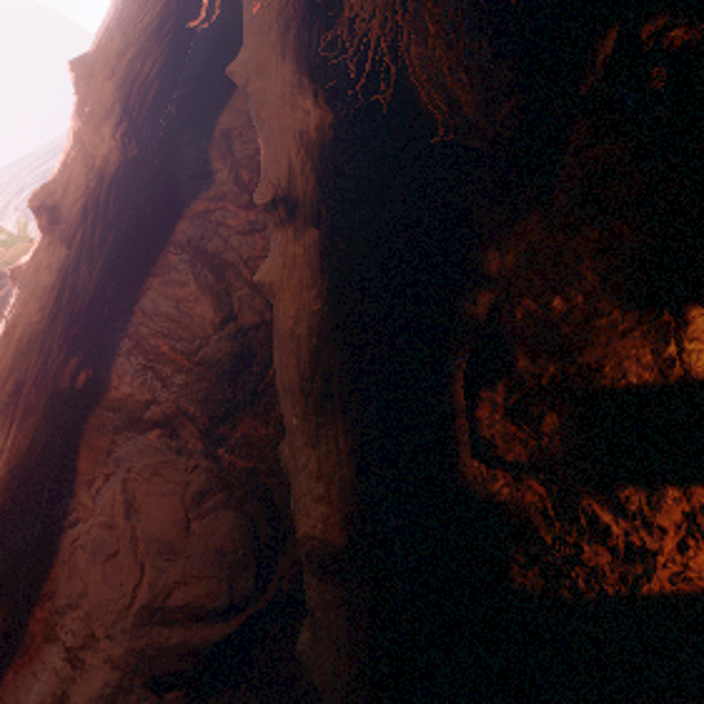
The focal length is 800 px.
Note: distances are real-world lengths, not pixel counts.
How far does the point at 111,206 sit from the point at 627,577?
8.83 ft

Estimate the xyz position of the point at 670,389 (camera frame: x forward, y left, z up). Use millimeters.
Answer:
(3660, -1291, -112)

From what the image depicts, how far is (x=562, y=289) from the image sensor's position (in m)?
3.55

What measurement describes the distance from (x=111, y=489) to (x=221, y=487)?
0.51m

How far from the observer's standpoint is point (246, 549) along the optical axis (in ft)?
12.0

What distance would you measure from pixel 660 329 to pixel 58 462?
271 cm

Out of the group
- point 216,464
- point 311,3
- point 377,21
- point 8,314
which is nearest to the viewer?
point 377,21

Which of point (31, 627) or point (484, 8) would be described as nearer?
point (484, 8)

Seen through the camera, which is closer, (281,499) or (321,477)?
(321,477)

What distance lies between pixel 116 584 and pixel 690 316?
269 cm

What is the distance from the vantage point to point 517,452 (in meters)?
3.74

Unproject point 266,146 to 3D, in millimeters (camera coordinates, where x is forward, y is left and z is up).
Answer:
(3022, 338, 808)

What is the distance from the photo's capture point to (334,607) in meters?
3.28

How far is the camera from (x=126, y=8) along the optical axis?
308 cm

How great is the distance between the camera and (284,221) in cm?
302

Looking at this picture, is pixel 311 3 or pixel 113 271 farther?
pixel 113 271

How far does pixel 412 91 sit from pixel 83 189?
1434 millimetres

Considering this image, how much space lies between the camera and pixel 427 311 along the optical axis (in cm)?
353

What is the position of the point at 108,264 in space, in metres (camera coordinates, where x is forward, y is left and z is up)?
(3.40, 1.08, 0.39)

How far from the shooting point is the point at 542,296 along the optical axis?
3570mm

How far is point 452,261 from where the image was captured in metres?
3.49

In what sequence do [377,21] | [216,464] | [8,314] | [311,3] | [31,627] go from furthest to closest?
[31,627] → [216,464] → [8,314] → [311,3] → [377,21]

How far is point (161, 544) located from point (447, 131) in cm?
216
